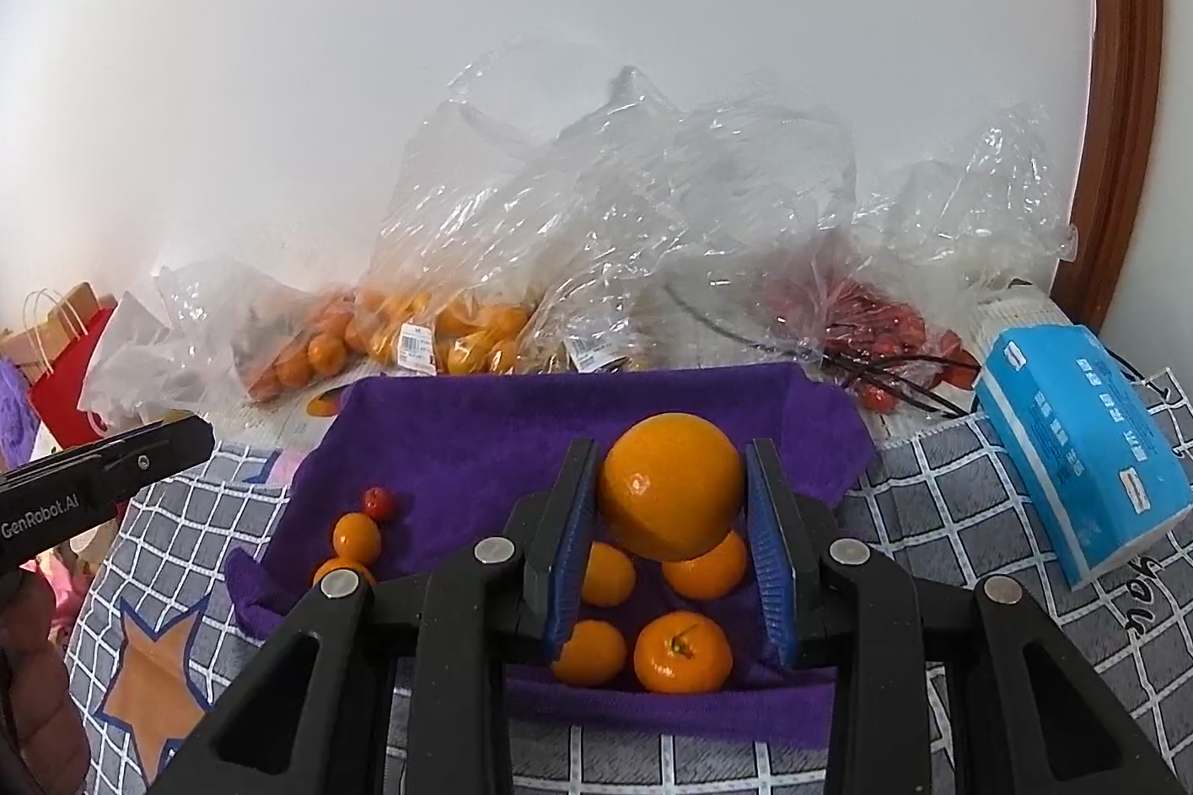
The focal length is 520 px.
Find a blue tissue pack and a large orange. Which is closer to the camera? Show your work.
Blue tissue pack: pixel (1104, 480), depth ≈ 18.3 cm
Large orange: pixel (669, 491), depth ≈ 10.1 cm
Comparison: 10.1 < 18.3
Closer to the camera: large orange
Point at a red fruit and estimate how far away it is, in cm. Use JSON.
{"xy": [378, 503], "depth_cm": 27.4}
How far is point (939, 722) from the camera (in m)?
0.16
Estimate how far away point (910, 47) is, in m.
0.35
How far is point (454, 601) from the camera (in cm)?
6.2
